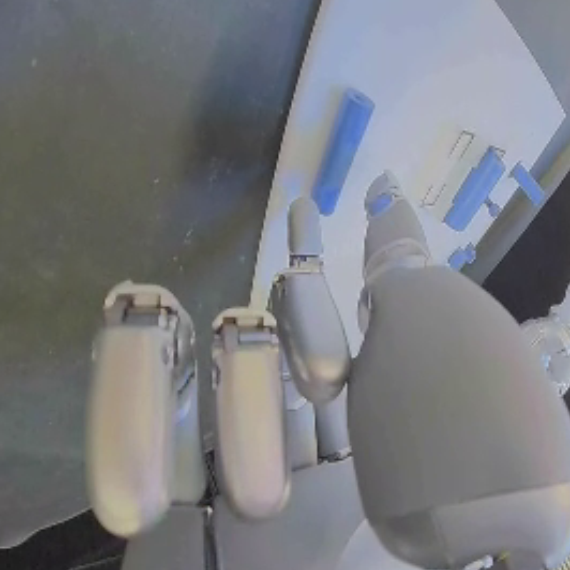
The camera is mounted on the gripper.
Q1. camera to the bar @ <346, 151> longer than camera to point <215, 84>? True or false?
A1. true

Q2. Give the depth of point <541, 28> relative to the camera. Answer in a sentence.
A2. That's 12.3 centimetres.

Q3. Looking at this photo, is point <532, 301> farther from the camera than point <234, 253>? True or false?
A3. true

